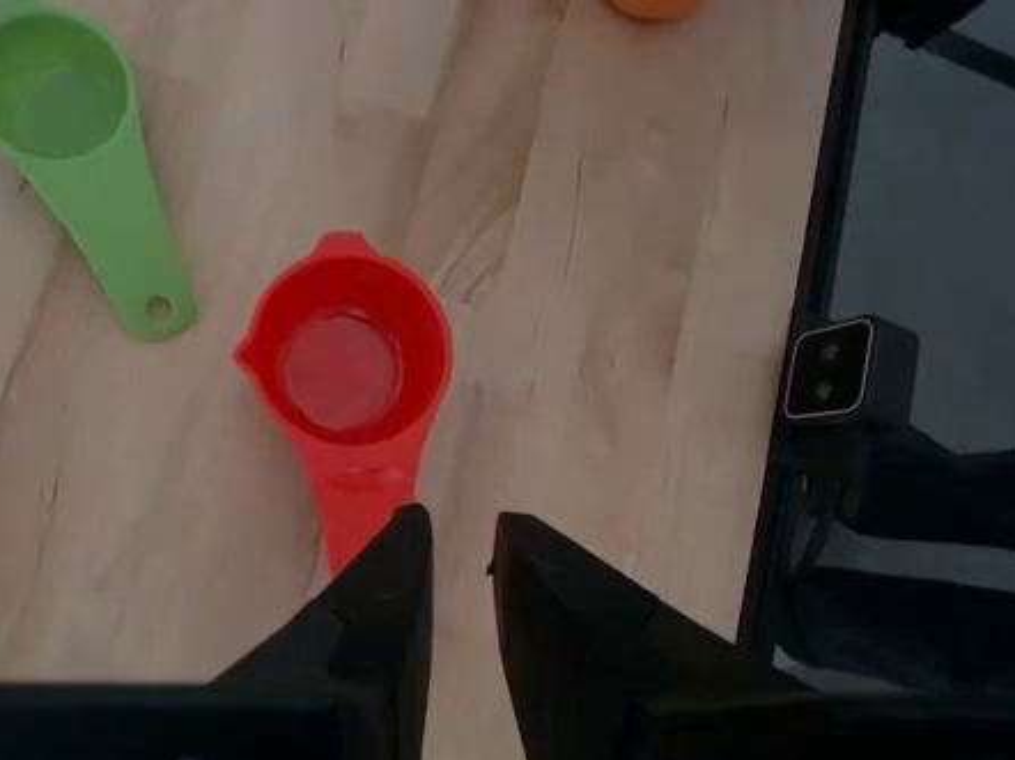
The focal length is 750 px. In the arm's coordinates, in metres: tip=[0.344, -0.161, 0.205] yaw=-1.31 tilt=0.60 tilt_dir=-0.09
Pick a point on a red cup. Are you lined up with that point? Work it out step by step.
Red cup: at (345, 375)
Where the gripper would land if lowered vertically: (318, 572)
Gap right in the picture ≈ 0.008 m
Gap up in the picture ≈ 0.082 m
Picture right, in the arm's axes = (cos(yaw), sin(yaw)) = (cos(-1.31), sin(-1.31)) = (0.258, -0.966)
Picture up, in the arm's axes = (-sin(yaw), cos(yaw)) = (0.966, 0.258)
Move = gap right * picture right + gap up * picture up = 0.008 * (0.258, -0.966) + 0.082 * (0.966, 0.258) = (0.081, 0.013) m
New position = tip + move = (0.344, -0.161) + (0.081, 0.013) = (0.425, -0.148) m
Length of the move = sqrt(0.081^2 + 0.013^2) = 0.082 m
Lined up (within 0.02 m)? 0.082 >= 0.02, so no
